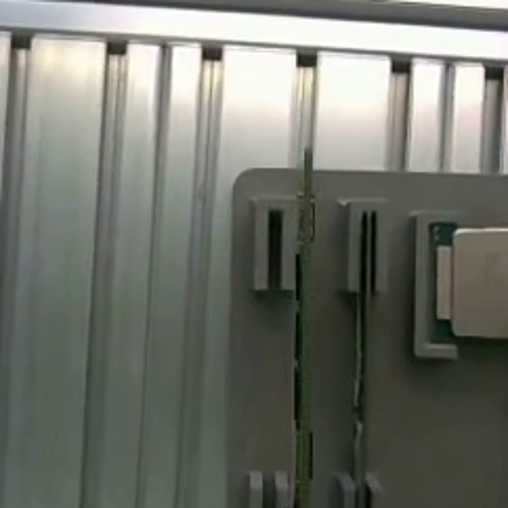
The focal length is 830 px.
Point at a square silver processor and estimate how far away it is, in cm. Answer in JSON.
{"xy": [498, 290], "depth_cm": 32.7}
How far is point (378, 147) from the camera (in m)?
0.346
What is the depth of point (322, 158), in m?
0.345
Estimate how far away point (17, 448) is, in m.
0.340
